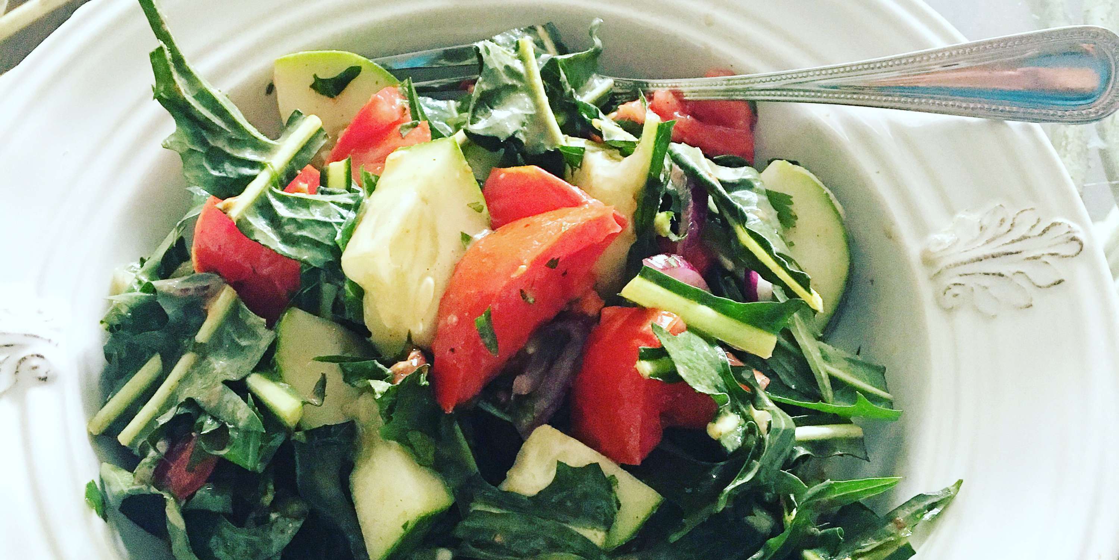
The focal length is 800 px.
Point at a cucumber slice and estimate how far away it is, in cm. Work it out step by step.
Position in the image: (413, 240)
Edge pixels: (382, 354), (442, 139)
Size in pixels = √((442 - 382)² + (354 - 139)²) = 223 px
Real size ≈ 4.8 cm
Distance from the camera = focal length × real size / size in pixels = 800 × 4.8 / 223 = 17.2 cm
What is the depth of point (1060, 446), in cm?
16.8
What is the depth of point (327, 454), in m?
0.177
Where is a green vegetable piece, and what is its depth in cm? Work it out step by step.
Position in the image: (713, 311)
Edge pixels: (626, 285), (778, 332)
Size in pixels = √((778 - 626)² + (332 - 285)²) = 159 px
Real size ≈ 3.5 cm
Distance from the camera = focal length × real size / size in pixels = 800 × 3.5 / 159 = 17.6 cm
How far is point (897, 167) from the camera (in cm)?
20.1
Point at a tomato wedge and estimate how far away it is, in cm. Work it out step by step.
Position in the image: (513, 291)
Edge pixels: (432, 383), (595, 202)
Size in pixels = √((595 - 432)² + (383 - 202)²) = 244 px
Real size ≈ 5.2 cm
Distance from the camera = focal length × real size / size in pixels = 800 × 5.2 / 244 = 17.0 cm
